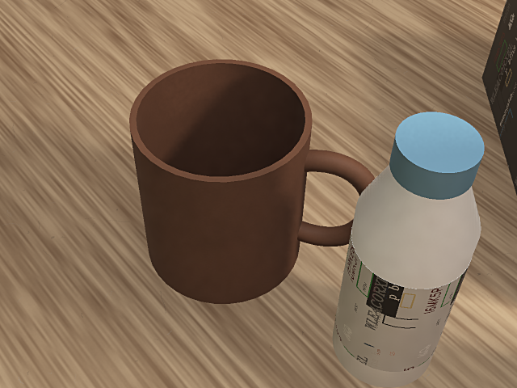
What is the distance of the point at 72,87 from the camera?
18.23 inches

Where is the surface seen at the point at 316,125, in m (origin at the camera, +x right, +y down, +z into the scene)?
(0.036, -0.042, 0.444)

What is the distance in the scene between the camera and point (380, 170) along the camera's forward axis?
1.374 ft

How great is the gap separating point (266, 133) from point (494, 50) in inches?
7.01

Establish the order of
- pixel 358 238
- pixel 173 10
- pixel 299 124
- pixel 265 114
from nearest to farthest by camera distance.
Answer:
pixel 358 238
pixel 299 124
pixel 265 114
pixel 173 10

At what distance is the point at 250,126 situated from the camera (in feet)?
1.208

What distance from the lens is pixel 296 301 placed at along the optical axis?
1.172ft

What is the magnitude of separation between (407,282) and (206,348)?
11.4 centimetres

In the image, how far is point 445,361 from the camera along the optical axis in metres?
0.337

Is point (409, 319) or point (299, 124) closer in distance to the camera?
point (409, 319)

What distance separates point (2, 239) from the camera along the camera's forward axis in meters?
0.379

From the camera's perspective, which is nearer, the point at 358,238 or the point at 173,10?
the point at 358,238

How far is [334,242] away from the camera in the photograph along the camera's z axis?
0.352 m

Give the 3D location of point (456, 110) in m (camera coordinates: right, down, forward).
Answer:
(0.125, -0.053, 0.456)

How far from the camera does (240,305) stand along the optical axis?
0.355 metres

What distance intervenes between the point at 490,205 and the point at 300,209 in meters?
0.126

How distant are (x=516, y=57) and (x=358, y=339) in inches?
8.04

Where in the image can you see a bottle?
(409, 251)
